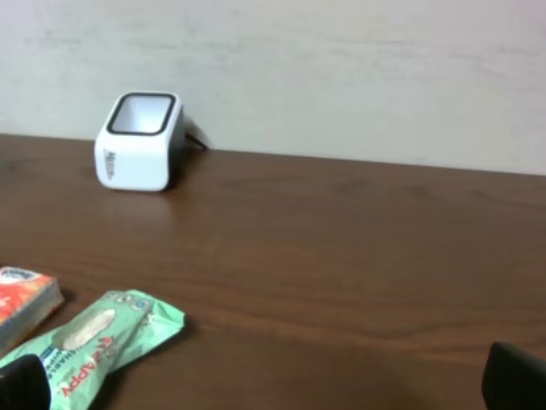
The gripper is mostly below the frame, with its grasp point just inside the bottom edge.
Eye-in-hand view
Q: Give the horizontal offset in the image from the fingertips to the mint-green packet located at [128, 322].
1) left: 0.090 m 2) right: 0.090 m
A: 1)
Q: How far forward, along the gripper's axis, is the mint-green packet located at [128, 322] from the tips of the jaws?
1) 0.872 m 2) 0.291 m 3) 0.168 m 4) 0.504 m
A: 3)
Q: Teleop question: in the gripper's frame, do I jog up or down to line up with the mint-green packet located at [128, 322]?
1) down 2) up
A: 1)
